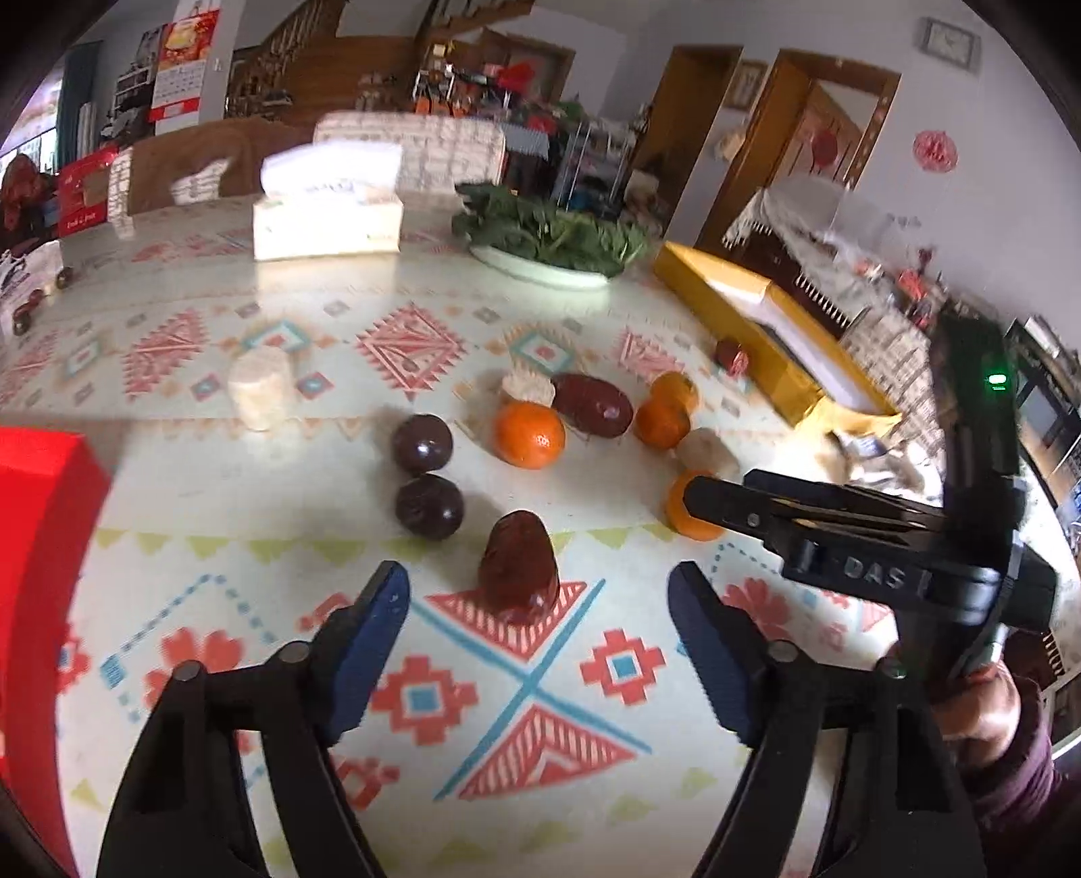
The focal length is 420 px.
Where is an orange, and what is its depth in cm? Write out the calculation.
Pixel: (531, 437)
Opposite edges: (493, 435), (565, 435)
Apparent span = 565 - 493 = 72 px
Actual span ≈ 3.3 cm
Depth = focal length × actual span / apparent span = 420 × 3.3 / 72 = 19.2 cm
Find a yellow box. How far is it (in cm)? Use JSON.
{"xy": [696, 275], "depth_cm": 41.8}
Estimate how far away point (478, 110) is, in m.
2.04
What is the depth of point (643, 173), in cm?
305.4
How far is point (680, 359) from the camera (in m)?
0.34
